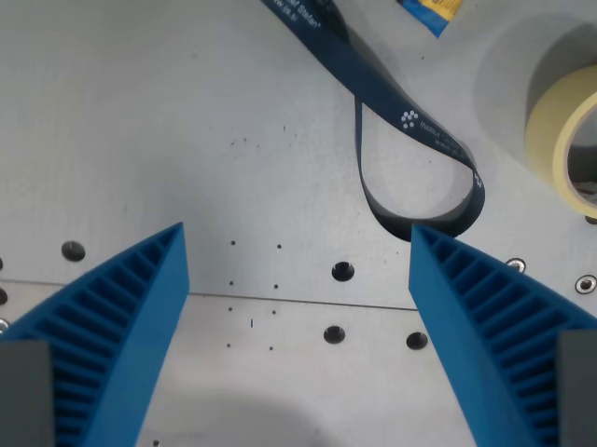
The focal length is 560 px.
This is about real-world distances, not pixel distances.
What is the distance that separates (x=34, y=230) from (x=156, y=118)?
0.437 feet

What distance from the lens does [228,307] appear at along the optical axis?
464mm

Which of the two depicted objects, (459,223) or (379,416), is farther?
(379,416)

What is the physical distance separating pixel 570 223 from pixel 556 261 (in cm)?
3.3

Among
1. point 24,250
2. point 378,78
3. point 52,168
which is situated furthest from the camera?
point 24,250

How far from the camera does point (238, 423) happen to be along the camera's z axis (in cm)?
51.6

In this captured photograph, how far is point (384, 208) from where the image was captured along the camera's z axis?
42.7 centimetres

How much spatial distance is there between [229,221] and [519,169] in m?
0.219

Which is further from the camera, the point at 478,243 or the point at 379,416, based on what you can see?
the point at 379,416

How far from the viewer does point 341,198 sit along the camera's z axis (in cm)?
42.3

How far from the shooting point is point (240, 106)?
15.48 inches

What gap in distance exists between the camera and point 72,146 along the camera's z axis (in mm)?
405

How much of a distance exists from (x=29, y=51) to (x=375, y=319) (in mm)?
324

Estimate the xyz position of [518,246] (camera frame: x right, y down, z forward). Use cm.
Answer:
(16.9, 1.3, 44.2)

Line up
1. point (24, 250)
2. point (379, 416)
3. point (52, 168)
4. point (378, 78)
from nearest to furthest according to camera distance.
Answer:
point (378, 78) → point (52, 168) → point (24, 250) → point (379, 416)

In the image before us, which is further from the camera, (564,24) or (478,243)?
(478,243)

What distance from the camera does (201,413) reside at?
1.675ft

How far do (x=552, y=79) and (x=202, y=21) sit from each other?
239 millimetres

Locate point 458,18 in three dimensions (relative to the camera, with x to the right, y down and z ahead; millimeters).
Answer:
(103, -139, 372)

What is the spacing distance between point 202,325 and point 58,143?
18.1 cm

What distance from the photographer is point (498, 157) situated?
412 mm

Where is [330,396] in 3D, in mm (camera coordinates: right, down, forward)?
(26, 149, 504)

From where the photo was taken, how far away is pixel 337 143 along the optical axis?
1.329ft
